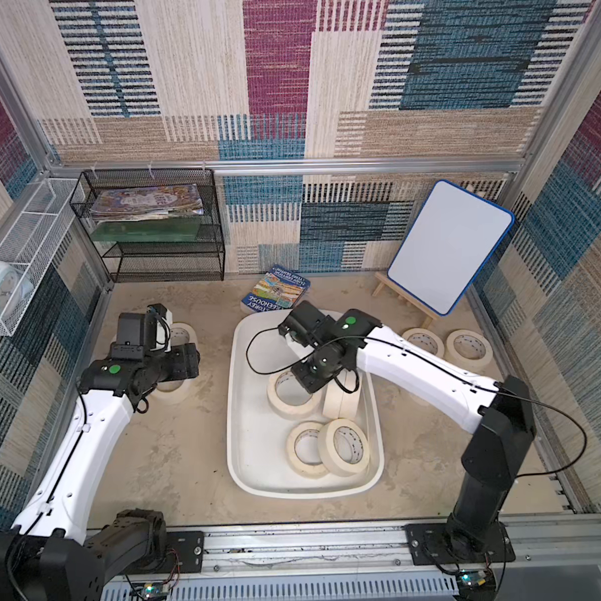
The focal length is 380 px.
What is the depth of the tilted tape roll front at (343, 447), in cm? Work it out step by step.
Real size ≈ 12.1 cm
Edge pixels: (343, 418), (343, 476)
Apparent size = 476 - 418 = 58 px
Distance from the camera = focal length × real size / apparent size = 380 × 12.1 / 58 = 79.3 cm
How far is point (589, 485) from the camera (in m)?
0.820
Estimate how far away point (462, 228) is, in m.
0.867
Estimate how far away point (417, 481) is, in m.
0.837
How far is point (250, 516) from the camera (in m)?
0.794
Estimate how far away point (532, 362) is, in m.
0.993
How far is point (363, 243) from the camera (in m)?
1.201
